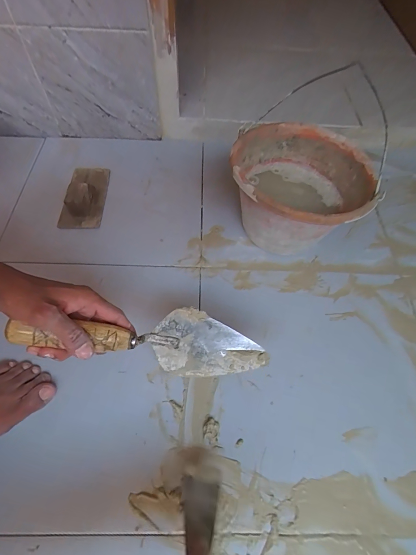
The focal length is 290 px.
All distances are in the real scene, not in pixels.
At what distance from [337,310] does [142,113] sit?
0.622m

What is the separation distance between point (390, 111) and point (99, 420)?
0.967 meters

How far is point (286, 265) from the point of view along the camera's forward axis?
56.4cm

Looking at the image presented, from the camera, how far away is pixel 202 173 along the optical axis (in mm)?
691

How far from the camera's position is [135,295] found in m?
0.542

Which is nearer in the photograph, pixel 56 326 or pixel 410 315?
pixel 56 326

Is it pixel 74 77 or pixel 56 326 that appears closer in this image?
pixel 56 326

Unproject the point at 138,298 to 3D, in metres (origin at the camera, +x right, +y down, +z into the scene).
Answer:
(-0.131, 0.040, 0.540)

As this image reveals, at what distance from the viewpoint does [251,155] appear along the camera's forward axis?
0.555 metres

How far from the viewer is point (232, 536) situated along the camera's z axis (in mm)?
371

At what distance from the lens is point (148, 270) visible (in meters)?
0.557

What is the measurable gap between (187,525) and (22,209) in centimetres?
74.8

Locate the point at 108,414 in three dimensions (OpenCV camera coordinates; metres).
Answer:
(-0.150, 0.207, 0.435)

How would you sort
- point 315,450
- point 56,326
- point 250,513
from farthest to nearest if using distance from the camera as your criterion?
point 315,450 → point 250,513 → point 56,326

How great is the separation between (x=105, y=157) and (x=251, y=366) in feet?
2.105

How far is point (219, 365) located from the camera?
393 millimetres

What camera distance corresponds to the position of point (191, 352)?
39.5cm

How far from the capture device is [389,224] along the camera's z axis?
2.069 feet

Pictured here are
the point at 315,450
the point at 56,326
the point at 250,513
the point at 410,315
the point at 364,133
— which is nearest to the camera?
the point at 56,326

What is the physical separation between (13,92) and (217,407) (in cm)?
79.1

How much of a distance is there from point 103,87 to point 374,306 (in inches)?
28.55

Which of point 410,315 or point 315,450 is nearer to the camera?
point 315,450

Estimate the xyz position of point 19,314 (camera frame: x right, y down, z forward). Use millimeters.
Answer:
(-189, 37, 290)
